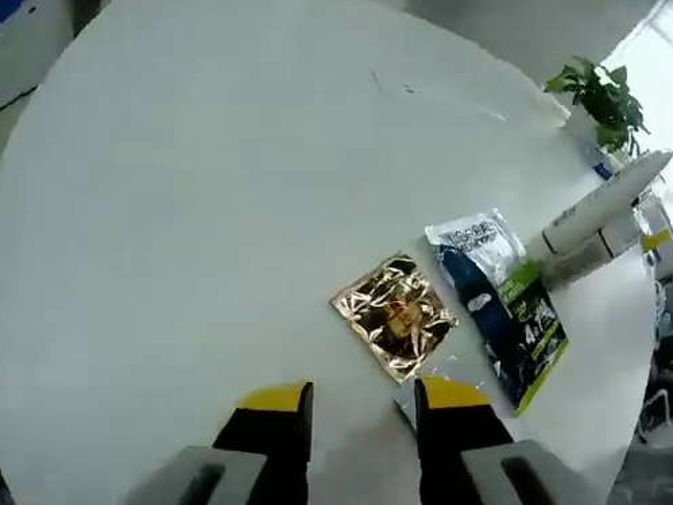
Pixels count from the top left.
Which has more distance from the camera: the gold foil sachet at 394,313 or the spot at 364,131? The spot at 364,131.
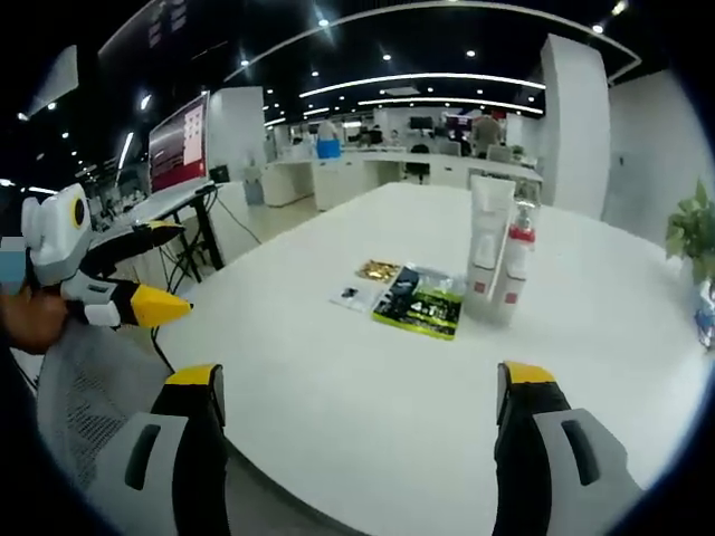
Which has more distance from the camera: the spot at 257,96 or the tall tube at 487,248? The spot at 257,96.
